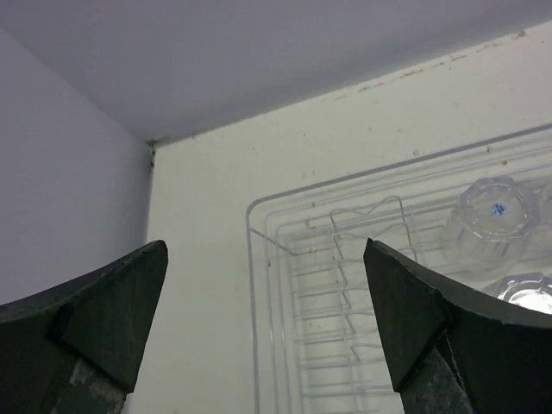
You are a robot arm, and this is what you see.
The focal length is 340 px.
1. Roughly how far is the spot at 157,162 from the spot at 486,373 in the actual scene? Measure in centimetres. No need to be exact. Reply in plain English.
distance from the spot at 157,162 to the spot at 486,373 is roughly 68 centimetres
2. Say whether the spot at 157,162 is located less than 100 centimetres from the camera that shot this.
Yes
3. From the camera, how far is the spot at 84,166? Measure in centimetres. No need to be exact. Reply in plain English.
From the lens, the spot at 84,166 is about 57 centimetres away.
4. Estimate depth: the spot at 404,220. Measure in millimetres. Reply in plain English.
The spot at 404,220 sits 448 millimetres from the camera.
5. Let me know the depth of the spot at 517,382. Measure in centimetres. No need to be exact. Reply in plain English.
The spot at 517,382 has a depth from the camera of 6 centimetres.
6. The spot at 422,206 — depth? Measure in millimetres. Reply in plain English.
The camera sees the spot at 422,206 at a depth of 447 millimetres.
